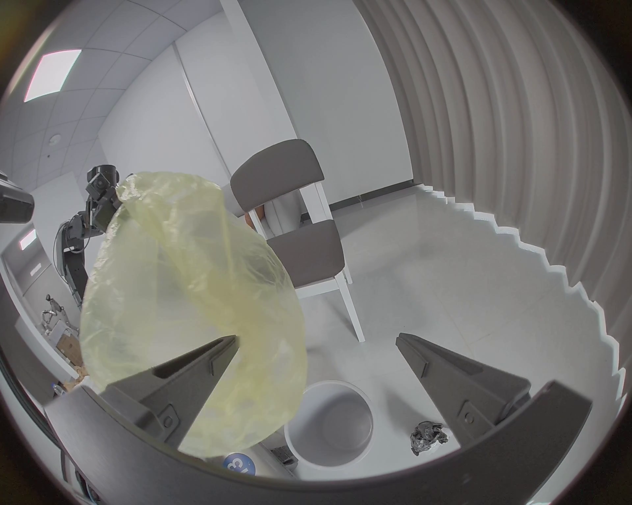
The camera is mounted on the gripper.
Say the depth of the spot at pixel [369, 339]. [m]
approximately 0.667 meters
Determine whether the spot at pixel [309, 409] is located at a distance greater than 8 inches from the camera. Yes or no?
yes
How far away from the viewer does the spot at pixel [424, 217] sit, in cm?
approximately 123.8 centimeters
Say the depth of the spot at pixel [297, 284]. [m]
approximately 0.460 meters
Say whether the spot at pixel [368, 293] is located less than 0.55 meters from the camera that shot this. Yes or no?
no
